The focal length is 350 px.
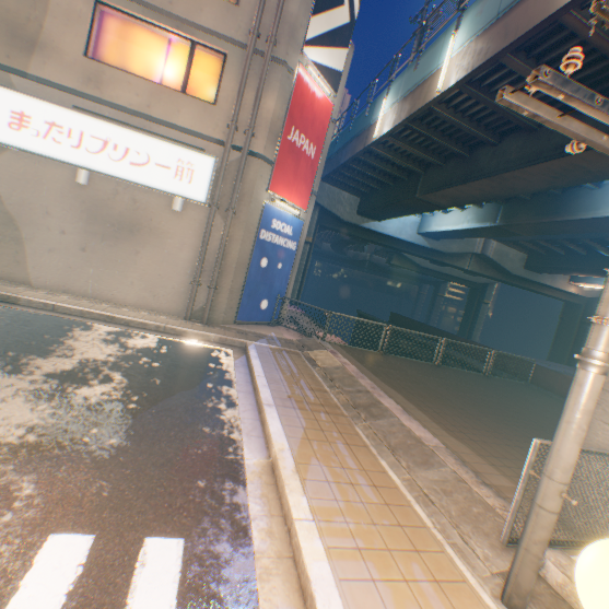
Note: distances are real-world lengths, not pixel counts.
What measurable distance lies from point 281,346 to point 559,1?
10750 millimetres

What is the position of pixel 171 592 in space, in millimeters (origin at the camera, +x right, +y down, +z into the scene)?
(-1046, 2261, 2787)

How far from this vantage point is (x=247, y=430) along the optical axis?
5642 millimetres

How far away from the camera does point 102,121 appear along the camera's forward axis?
10.1 meters

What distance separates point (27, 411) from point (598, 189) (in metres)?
20.1

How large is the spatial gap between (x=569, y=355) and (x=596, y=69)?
35077 millimetres

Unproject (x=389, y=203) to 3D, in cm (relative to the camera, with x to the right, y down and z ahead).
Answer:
(531, -624, 2151)

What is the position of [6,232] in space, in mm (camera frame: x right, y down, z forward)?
(-8582, -2088, 10228)

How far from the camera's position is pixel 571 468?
2.99 metres

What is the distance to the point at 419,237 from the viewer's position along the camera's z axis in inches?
1118

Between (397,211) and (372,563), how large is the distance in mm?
22001

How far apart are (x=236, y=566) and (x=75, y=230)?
10746 millimetres

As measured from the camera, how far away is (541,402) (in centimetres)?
1208

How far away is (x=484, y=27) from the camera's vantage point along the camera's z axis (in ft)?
32.4

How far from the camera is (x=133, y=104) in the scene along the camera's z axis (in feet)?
34.3

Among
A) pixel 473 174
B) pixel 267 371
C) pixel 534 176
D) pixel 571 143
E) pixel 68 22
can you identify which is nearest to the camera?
pixel 571 143

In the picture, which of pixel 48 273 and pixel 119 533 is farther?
pixel 48 273

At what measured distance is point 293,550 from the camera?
3.43 metres

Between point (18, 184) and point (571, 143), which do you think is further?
point (18, 184)

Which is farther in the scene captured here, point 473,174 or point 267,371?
point 473,174

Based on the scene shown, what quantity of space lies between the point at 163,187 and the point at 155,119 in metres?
2.02

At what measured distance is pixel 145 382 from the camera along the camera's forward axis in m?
6.49

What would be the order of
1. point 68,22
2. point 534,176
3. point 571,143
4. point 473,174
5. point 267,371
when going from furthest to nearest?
point 473,174 > point 534,176 > point 68,22 > point 267,371 > point 571,143
